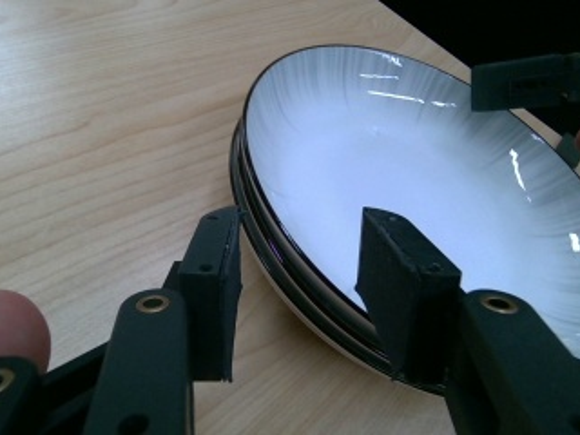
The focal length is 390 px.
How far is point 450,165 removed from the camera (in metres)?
0.229

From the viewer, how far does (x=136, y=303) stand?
0.068 m

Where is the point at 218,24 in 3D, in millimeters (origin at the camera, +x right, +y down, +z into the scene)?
(-52, -139, 279)

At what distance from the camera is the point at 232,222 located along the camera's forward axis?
96 millimetres

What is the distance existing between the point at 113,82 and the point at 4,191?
87mm

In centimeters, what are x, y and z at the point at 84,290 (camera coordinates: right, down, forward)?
(-7.6, 2.7, 13.9)

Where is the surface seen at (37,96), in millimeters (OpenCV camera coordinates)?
(-124, -59, 184)

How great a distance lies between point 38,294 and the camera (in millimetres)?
133

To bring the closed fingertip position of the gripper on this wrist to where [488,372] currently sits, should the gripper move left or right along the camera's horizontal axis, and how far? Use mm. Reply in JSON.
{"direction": "right", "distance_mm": 26}

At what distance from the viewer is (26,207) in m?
0.149

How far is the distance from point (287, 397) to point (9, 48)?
221mm

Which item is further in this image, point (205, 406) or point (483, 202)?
point (483, 202)

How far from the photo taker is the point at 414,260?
7.7 cm

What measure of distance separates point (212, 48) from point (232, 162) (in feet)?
0.462

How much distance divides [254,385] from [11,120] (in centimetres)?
15.8

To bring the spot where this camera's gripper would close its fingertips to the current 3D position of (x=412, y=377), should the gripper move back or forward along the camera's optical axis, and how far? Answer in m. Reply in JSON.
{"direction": "back", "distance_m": 0.035}

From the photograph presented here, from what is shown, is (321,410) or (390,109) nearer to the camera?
(321,410)

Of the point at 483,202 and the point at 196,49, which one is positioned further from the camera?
the point at 196,49

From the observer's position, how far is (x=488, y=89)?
21.0 centimetres

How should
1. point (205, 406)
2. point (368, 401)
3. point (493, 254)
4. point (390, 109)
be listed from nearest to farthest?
point (205, 406)
point (368, 401)
point (493, 254)
point (390, 109)

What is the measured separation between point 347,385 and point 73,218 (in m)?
0.128

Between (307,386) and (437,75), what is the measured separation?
0.181 metres

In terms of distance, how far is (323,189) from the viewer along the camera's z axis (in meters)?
0.193

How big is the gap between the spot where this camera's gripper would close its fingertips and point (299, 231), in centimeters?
5.9

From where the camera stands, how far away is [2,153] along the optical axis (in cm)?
16.0

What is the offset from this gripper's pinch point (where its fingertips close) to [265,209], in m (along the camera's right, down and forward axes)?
(-0.012, -0.009, 0.021)

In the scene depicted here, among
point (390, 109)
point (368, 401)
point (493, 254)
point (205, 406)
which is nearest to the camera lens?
point (205, 406)
